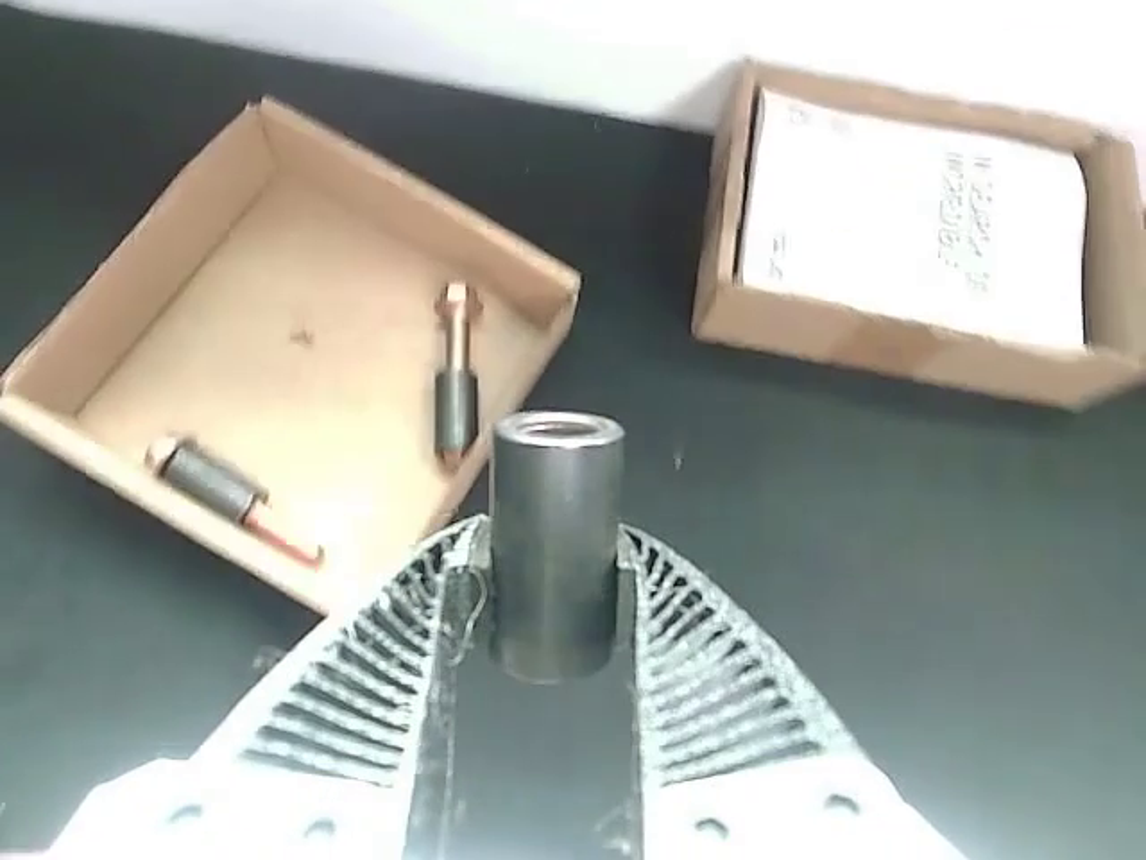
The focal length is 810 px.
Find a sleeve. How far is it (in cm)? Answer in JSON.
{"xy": [557, 473], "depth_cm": 10.7}
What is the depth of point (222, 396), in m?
0.34
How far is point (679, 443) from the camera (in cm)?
36.2
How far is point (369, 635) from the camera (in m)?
0.10
